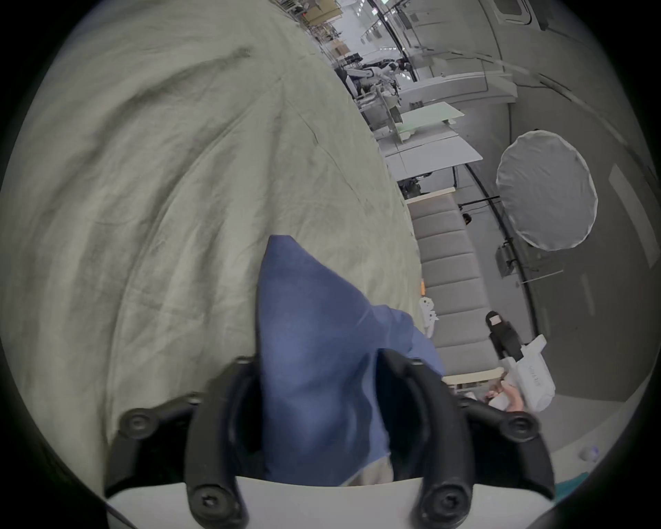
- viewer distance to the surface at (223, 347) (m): 0.076
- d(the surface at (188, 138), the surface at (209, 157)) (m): 0.017
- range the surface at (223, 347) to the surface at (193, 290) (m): 0.029
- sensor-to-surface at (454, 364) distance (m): 0.747
